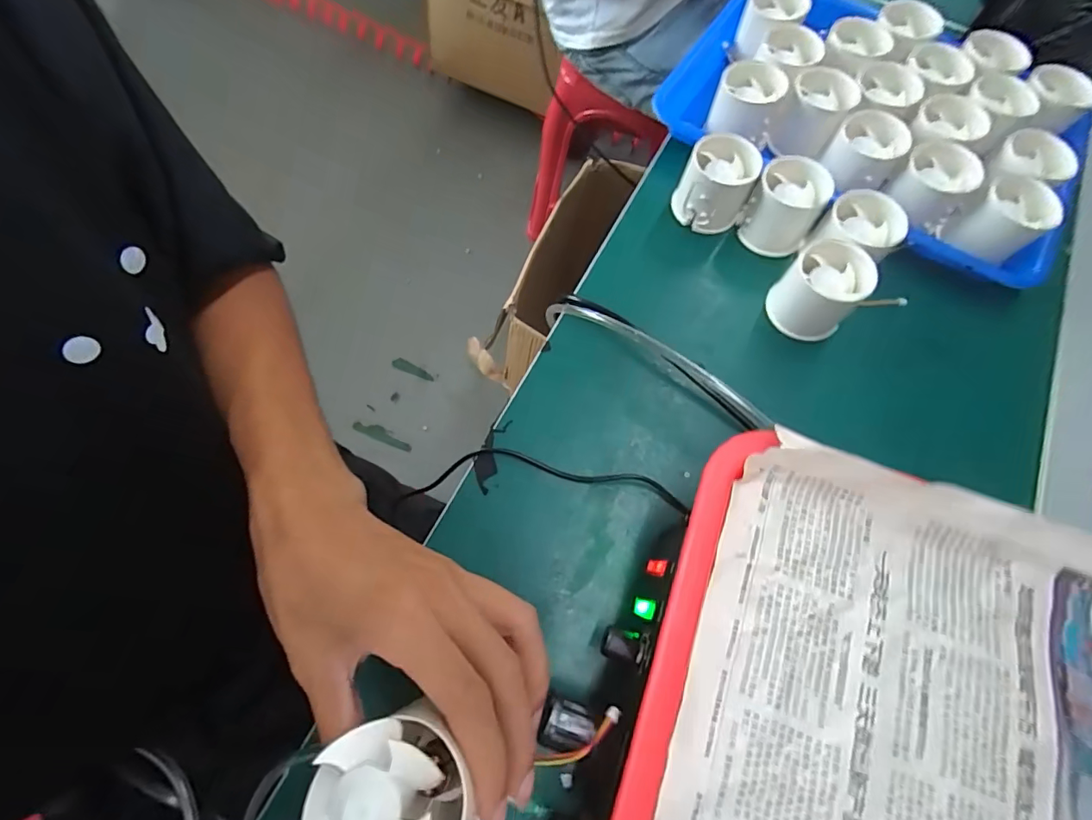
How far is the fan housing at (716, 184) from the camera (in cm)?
39.7
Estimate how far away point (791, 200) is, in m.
0.366
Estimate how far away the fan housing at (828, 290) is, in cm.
36.2
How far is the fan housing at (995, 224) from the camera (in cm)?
37.7
